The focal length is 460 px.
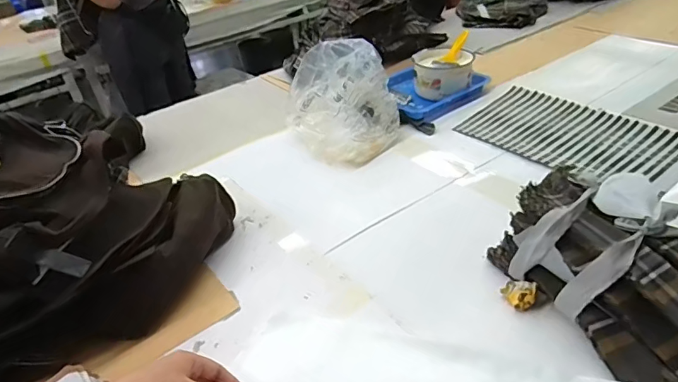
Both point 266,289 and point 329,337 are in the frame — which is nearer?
point 329,337

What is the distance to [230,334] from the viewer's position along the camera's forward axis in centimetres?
61.0

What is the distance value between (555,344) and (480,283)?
0.390 ft

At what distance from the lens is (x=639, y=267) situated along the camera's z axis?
0.513m

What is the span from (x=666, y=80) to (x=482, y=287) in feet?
2.710

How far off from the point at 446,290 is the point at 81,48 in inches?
73.36

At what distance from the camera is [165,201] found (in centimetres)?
70.9

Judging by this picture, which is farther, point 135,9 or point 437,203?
point 135,9

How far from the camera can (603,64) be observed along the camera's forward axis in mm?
1188

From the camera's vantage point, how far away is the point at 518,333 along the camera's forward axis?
549 mm

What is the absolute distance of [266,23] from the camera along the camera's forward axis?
2.440m

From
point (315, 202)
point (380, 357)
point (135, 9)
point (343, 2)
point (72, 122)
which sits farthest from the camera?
point (135, 9)

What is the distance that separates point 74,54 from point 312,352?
5.974 ft

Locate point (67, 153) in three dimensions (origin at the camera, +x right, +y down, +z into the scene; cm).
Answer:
(-42.0, -5.8, 71.4)

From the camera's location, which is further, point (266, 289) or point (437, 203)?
point (437, 203)

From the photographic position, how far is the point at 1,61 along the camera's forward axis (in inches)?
69.03

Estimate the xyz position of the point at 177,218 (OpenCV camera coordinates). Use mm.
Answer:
(-243, 41, 695)

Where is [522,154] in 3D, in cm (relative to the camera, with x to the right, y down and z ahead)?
(35.5, -7.2, 89.5)

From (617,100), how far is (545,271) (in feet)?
2.131

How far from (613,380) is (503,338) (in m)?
0.114

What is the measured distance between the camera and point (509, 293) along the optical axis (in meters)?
0.594

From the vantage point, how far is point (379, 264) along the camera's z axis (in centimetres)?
67.0

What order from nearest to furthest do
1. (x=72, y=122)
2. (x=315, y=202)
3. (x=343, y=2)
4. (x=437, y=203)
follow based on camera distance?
(x=437, y=203) < (x=315, y=202) < (x=72, y=122) < (x=343, y=2)
